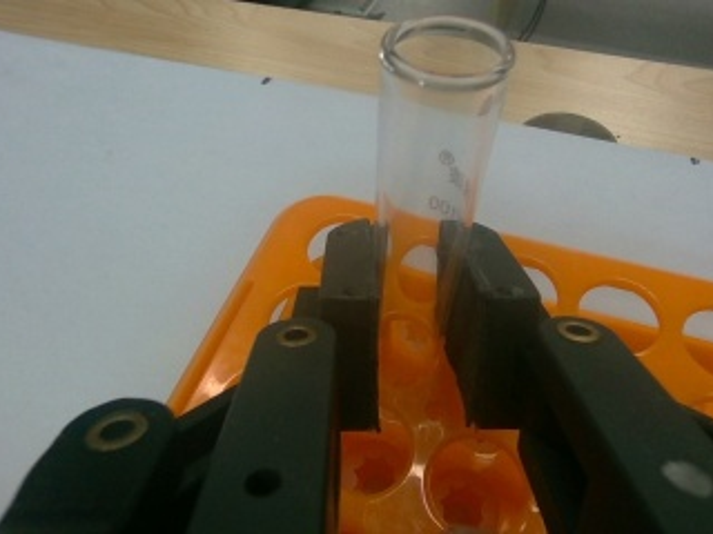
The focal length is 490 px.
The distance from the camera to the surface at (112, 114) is 9.6 inches.
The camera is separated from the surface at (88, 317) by 7.0 inches.
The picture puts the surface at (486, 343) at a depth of 3.0 inches.
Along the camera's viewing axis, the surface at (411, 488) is 3.6 inches out.
